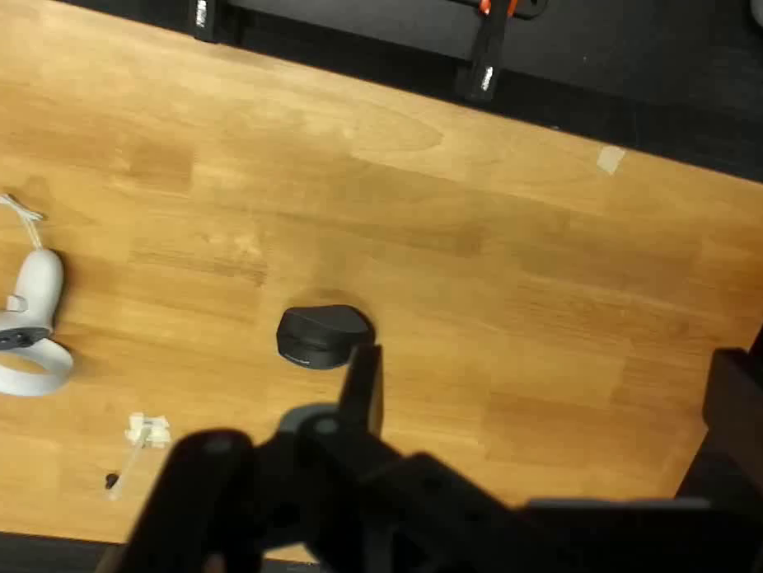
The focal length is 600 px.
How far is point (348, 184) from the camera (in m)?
0.604
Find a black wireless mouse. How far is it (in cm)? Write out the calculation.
Position in the image: (320, 332)
Edges: (276, 337), (374, 337)
Apparent size = 374 − 276 = 98 px
Actual size ≈ 10.4 cm
Distance = focal length × actual size / apparent size = 600 × 10.4 / 98 = 63.7 cm
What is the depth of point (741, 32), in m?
1.337
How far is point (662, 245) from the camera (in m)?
0.661
